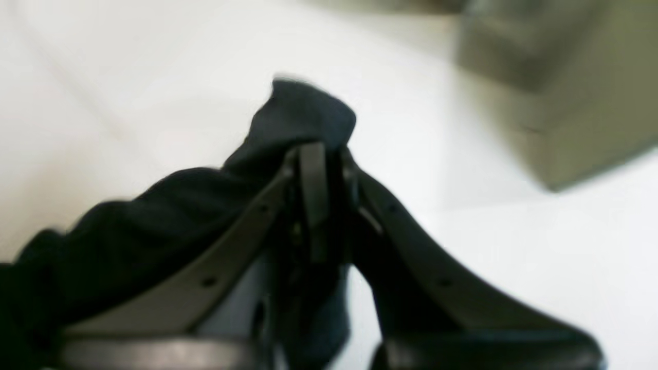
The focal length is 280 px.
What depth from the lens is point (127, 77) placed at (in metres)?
0.297

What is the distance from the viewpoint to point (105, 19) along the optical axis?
319 mm

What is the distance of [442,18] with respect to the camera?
0.495 metres

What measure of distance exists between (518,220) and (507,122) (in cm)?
16.1

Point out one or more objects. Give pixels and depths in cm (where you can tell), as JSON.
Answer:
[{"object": "t-shirt", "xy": [303, 121]}, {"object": "grey block", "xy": [566, 93], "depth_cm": 39.0}]

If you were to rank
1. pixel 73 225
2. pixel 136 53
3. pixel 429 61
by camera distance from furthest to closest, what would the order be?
pixel 429 61, pixel 136 53, pixel 73 225

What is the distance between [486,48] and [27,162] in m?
0.634

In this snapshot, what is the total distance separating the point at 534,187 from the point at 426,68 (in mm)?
231

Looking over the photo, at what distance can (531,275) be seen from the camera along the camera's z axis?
0.332 meters

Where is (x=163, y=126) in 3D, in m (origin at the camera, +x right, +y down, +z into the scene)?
(-0.170, -0.061, 0.287)

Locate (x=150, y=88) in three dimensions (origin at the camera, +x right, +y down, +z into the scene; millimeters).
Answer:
(-191, -104, 300)

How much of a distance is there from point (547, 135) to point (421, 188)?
0.231m

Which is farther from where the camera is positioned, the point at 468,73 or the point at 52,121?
the point at 468,73

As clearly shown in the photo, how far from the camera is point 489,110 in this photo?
1.407ft

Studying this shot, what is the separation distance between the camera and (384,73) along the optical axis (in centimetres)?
40.2

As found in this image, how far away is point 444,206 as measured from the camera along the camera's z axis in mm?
339

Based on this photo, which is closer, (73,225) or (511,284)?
(73,225)

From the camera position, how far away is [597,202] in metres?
0.413
